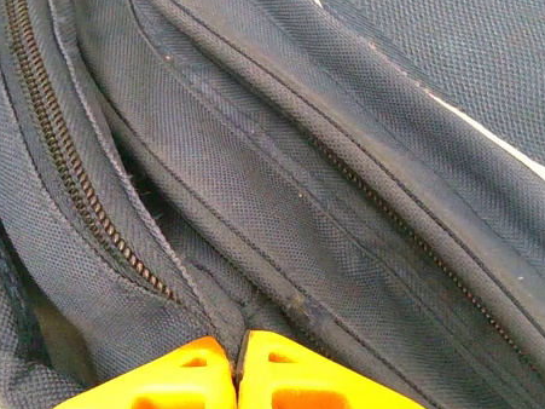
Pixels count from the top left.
(1) Work out how far the point at (297, 347) is from the point at (134, 395). Give it in mm. Just the number.
Solution: 31
(2) the depth at the point at (121, 390) in mm? Just the number.
Solution: 69
(3) which one closer to camera, the point at (283, 402) or the point at (169, 349)?
Solution: point at (283, 402)
(4) Can you tell how far the point at (134, 395) is from the camera in mm? Just the number.
Solution: 69
(5) From where this photo was taken, how far away is the point at (297, 347) in mm? Just the number.
Solution: 87
(6) Estimate the distance between the camera and the point at (307, 373). Give it in mm. Just the number.
Solution: 76
(7) What's the as-the-crow-flies distance from the point at (307, 373) to the point at (169, 349) in mm? Just the number.
Solution: 31
